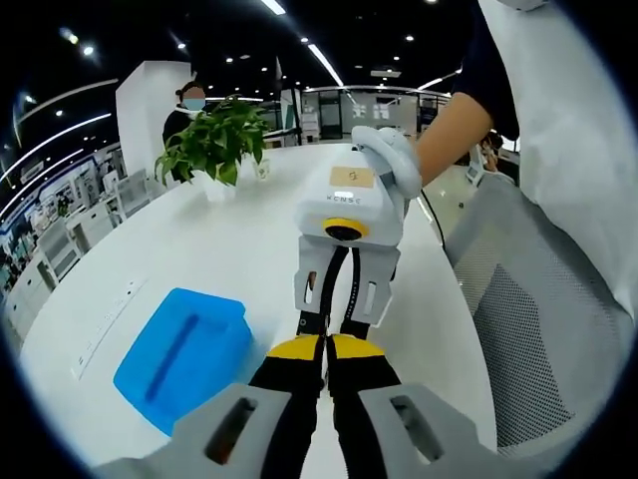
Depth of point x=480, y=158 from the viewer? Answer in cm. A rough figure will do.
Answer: 167
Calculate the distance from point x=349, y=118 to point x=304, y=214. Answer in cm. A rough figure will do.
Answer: 595
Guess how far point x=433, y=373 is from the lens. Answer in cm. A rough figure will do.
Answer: 16
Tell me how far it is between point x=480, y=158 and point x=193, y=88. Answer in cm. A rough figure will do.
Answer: 278
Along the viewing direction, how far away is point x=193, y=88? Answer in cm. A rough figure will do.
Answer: 106
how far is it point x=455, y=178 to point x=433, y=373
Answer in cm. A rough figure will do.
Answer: 443
